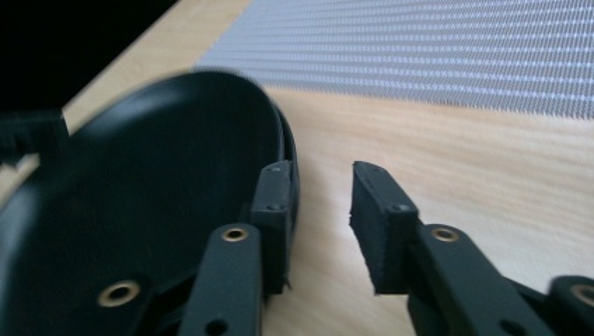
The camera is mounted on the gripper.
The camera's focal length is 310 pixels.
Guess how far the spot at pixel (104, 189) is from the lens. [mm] About 233 mm
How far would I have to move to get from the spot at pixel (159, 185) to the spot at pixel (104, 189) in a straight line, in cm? About 4.8 cm
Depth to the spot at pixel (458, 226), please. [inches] About 5.5 in
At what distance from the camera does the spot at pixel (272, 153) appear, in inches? About 6.9 in
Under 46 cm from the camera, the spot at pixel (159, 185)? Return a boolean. True
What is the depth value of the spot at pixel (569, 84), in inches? About 6.3 in
